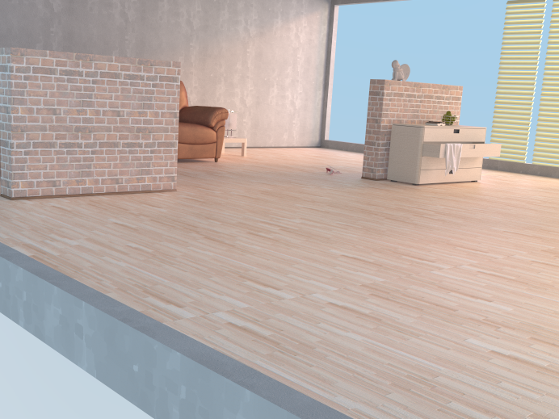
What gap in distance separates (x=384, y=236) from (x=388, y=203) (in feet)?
4.96

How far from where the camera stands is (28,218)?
4.39 metres

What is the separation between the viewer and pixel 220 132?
8.59 metres

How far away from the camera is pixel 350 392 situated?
208 cm

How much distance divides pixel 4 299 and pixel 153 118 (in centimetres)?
308

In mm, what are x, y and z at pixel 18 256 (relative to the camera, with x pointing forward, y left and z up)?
(2856, 1056, -190)

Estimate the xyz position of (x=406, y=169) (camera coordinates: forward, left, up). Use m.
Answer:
(7.52, -1.32, 0.42)

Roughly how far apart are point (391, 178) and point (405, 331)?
511 centimetres

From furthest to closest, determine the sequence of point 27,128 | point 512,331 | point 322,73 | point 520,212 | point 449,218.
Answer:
point 322,73 > point 520,212 > point 449,218 > point 27,128 > point 512,331

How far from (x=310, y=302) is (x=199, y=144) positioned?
565 centimetres

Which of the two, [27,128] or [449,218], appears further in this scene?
[449,218]

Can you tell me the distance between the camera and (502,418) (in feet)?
6.50

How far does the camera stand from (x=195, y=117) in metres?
8.67

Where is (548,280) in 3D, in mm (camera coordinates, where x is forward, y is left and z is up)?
(3648, -1349, -358)

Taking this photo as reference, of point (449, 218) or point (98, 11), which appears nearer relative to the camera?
point (449, 218)

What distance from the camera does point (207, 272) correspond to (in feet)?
11.0

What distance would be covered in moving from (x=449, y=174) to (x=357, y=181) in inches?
41.0

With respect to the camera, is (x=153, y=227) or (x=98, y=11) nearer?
(x=153, y=227)

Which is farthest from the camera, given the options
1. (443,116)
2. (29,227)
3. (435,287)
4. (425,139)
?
(443,116)

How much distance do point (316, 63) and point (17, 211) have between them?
26.3 feet

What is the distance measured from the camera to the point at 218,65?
1057 cm

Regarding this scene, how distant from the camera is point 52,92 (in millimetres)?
5107

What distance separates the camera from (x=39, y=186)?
5.15 metres
